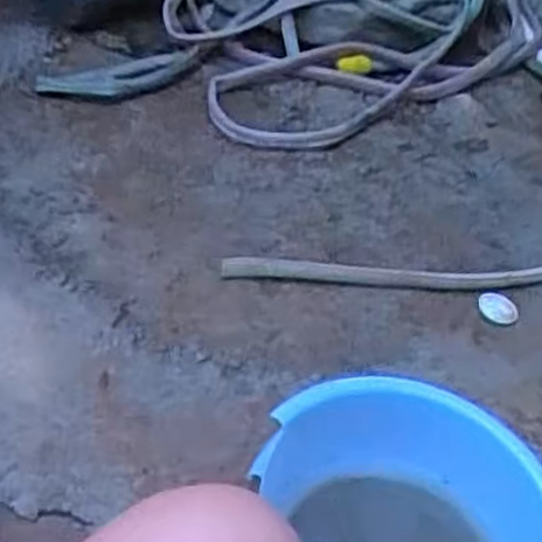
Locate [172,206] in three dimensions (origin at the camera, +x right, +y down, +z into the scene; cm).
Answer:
(-16.0, -10.5, 140.8)

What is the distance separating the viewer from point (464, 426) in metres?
0.986

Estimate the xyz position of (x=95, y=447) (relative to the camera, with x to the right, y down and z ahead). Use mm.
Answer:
(-212, 214, 1053)

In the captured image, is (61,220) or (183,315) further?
(61,220)

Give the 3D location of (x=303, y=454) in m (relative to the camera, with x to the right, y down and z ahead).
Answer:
(0.037, 0.214, 1.008)

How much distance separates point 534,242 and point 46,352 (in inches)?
30.49

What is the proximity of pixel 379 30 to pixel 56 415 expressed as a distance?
98.2 cm

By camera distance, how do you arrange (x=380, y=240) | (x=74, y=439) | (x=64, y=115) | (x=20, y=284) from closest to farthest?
1. (x=74, y=439)
2. (x=20, y=284)
3. (x=380, y=240)
4. (x=64, y=115)

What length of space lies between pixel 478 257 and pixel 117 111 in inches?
27.11

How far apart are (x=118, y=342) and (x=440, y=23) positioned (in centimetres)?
93.8

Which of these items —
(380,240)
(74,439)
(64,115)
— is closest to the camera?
(74,439)

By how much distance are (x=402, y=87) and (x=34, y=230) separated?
748mm

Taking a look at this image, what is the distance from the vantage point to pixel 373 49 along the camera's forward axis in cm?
167.6

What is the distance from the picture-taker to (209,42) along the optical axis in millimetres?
1676

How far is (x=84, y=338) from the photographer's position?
1.185 m

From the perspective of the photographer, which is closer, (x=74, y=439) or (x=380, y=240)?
(x=74, y=439)

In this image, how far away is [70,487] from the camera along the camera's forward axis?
1.045m

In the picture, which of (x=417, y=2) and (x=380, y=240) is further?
(x=417, y=2)

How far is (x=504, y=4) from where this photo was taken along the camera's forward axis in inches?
73.71

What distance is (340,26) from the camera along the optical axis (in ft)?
5.368

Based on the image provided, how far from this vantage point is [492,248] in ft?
4.440

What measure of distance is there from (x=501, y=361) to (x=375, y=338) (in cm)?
18.1

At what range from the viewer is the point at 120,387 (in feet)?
3.694
